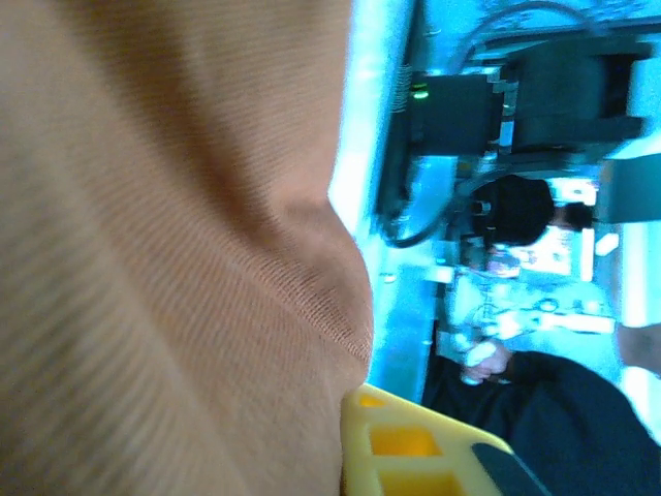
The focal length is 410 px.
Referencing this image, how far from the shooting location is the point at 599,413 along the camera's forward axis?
2.693 feet

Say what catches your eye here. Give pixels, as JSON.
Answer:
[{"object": "cloth", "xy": [155, 258]}]

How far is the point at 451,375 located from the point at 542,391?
0.731 ft

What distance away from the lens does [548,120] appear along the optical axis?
26.2cm

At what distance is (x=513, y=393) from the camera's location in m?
0.891

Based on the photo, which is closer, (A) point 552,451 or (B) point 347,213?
(B) point 347,213

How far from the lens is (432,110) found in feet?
1.007

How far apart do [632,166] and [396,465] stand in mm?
977

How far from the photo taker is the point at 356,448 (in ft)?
0.206

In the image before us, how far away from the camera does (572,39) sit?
0.257m

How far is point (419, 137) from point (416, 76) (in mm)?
48

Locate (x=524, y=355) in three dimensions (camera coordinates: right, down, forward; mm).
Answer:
(486, 253, 978)

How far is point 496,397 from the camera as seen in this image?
902mm

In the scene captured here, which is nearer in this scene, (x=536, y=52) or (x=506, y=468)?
(x=506, y=468)

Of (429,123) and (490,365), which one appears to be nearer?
(429,123)

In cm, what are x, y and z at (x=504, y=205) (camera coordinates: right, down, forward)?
(107.9, -27.6, 241.5)

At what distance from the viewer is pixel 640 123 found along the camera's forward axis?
24.5 centimetres

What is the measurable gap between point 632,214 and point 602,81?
693mm
